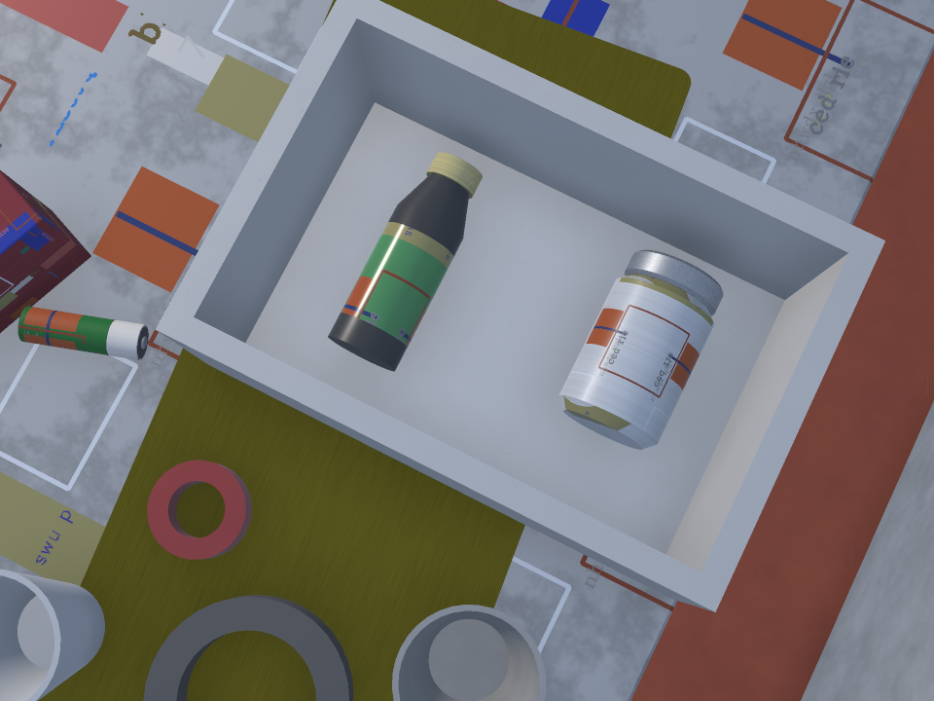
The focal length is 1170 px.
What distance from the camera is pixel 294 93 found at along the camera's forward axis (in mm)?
589

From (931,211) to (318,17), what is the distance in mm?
1167

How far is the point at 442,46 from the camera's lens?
0.593 m

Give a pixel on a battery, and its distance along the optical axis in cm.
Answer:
[83,333], 67.1 cm

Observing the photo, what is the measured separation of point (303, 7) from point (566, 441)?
312 mm

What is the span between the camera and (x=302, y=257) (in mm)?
696

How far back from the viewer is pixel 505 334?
68.8cm

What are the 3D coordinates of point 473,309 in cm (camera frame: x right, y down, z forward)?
(0.4, -2.4, 69.1)

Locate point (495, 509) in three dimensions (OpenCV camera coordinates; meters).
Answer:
(0.016, 0.091, 0.671)

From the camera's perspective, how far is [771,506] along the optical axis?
1565 mm

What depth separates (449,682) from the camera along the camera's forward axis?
657 mm

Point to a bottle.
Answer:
(408, 265)

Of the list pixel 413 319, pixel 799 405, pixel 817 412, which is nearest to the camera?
pixel 799 405

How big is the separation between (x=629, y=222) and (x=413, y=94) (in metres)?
0.147

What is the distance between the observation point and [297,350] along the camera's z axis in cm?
68.7

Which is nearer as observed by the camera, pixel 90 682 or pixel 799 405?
pixel 799 405

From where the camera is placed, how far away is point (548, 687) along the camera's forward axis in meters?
0.661

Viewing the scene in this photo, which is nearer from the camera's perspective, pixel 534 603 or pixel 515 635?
pixel 515 635

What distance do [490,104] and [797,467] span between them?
1.085 metres
